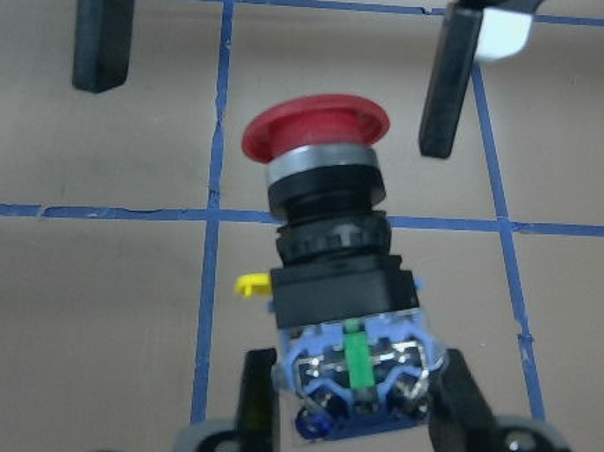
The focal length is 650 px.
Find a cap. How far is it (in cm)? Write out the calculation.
Location: (315, 124)
Endpoints: (241, 138), (385, 112)
Span in pixels = √((385 - 241)² + (138 - 112)²) = 146 px
Actual span ≈ 3.9 cm
Distance = focal length × actual span / span in pixels = 650 × 3.9 / 146 = 17.4 cm
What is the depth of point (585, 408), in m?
0.439
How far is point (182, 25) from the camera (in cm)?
54.7
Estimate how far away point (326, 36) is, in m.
0.558
